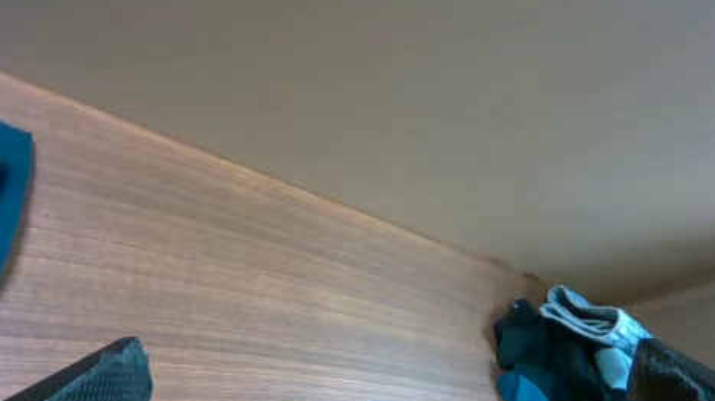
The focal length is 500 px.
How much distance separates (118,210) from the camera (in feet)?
1.645

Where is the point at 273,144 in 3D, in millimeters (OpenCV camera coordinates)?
(-99, -66, 595)

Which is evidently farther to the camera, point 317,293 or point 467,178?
point 467,178

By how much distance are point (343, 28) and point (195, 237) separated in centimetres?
26.7

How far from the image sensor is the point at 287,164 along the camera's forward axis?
2.055 feet

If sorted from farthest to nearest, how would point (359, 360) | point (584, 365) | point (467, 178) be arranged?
1. point (584, 365)
2. point (467, 178)
3. point (359, 360)

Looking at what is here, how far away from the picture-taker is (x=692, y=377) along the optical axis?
0.073 m

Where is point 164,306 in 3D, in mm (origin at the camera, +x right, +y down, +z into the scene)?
(-181, 100, 484)

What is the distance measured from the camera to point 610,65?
0.483m

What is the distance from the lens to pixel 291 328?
21.92 inches

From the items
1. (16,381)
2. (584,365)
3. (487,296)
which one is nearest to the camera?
(16,381)

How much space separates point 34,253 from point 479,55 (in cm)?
43.7

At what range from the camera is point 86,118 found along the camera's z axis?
52.8cm

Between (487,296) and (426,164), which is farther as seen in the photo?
(487,296)

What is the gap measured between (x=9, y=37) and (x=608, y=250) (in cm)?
87.0

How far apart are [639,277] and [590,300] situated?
126mm

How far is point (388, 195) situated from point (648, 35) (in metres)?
0.365

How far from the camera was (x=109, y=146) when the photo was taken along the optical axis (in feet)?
1.734

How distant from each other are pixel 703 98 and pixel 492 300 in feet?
1.439

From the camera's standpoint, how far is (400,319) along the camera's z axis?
2.188ft

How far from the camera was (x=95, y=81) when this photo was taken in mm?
508

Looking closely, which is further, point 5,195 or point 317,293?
point 317,293

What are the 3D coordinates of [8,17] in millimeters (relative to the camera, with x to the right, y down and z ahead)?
(-303, -159, 445)
